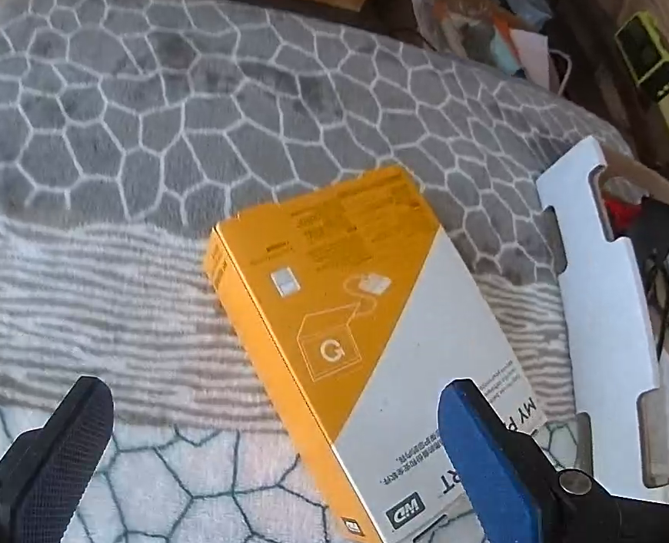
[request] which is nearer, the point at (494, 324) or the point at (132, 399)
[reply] the point at (132, 399)
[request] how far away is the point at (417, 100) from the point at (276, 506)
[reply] about 10.5 inches
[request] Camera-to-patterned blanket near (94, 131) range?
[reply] about 8.4 inches
